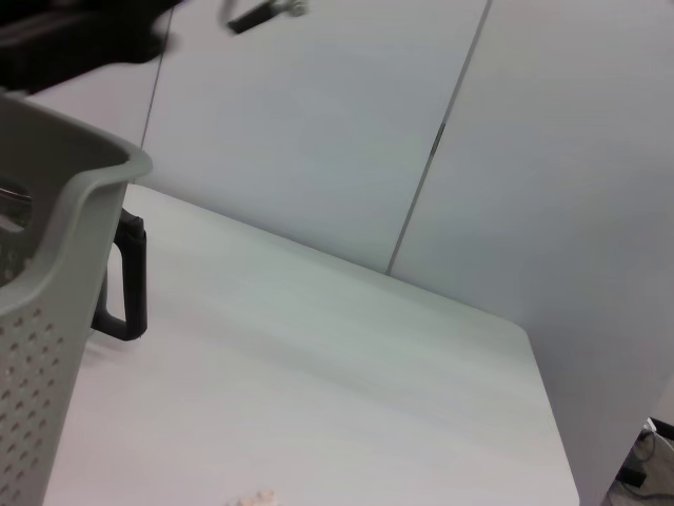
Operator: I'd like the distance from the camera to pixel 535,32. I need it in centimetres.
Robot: 77 cm
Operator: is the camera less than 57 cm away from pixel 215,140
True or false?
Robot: False
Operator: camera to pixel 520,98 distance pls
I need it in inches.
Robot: 31 in
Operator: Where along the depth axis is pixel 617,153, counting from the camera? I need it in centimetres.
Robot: 79 cm
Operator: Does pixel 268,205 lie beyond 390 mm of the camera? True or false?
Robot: True
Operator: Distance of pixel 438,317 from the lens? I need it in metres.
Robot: 0.79 m
